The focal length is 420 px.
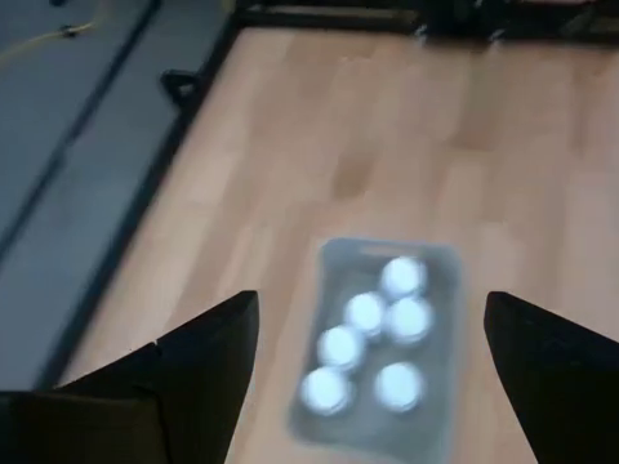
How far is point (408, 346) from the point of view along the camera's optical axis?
0.440m

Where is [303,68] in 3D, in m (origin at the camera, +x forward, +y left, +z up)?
(0.662, 0.009, 0.258)

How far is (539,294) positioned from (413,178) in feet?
0.659

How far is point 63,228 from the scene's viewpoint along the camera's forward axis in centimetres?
176.9

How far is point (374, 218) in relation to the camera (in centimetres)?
51.8

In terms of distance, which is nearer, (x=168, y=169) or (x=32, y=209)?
(x=168, y=169)

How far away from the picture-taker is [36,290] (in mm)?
1653

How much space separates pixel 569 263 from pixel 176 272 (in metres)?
0.465

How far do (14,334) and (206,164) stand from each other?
144.4 centimetres

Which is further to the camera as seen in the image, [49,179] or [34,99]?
[34,99]

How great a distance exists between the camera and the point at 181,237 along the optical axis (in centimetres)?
56.0

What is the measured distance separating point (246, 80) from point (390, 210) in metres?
0.335

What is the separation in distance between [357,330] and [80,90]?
2.296 metres

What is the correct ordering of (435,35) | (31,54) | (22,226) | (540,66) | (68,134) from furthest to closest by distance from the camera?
1. (31,54)
2. (68,134)
3. (22,226)
4. (435,35)
5. (540,66)

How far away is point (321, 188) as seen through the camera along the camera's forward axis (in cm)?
55.3

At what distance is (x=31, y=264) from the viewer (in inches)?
67.48

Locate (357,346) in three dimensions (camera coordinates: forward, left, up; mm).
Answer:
(385, -45, -106)

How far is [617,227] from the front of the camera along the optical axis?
0.453 m

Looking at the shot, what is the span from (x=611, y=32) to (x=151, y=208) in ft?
2.244

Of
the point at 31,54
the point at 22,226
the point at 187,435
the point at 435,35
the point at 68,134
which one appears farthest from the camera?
the point at 31,54

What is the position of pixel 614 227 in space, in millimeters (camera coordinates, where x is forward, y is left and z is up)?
(454, -342, 5)

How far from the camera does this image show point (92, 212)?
178.3cm

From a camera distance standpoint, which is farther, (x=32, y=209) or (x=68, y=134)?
(x=68, y=134)
